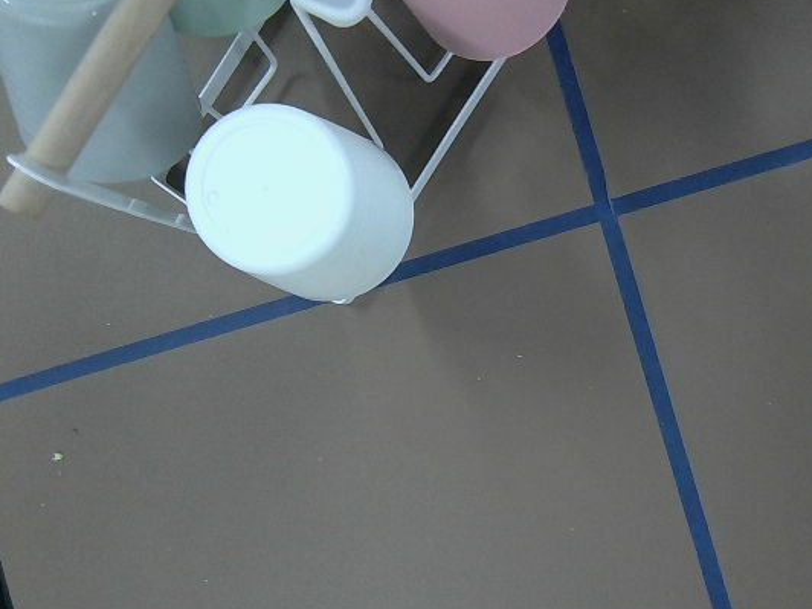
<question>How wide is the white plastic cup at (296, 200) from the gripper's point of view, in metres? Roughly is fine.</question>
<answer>roughly 0.06 m</answer>
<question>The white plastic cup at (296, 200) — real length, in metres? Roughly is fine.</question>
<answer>roughly 0.09 m</answer>
